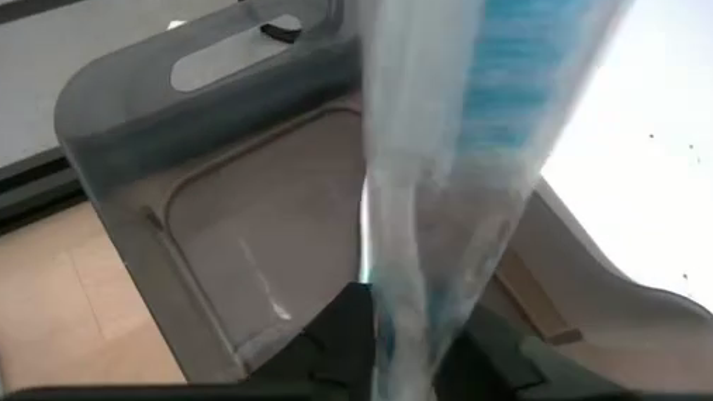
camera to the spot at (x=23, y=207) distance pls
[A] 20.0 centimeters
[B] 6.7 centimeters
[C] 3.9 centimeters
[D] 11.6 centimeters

A

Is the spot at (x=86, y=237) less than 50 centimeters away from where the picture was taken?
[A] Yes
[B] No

A

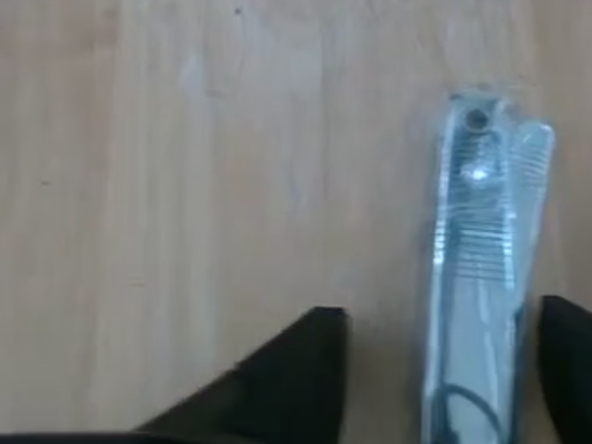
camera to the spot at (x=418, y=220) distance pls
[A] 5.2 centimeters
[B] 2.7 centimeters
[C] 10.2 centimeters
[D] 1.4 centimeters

C

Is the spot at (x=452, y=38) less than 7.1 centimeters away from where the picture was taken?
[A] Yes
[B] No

B

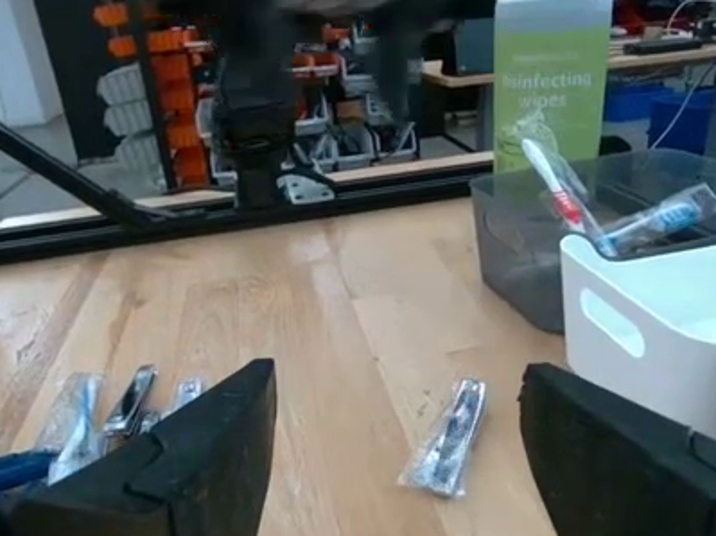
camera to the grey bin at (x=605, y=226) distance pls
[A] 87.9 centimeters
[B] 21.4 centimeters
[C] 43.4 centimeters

C

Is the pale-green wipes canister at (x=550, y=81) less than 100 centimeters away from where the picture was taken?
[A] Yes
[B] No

A

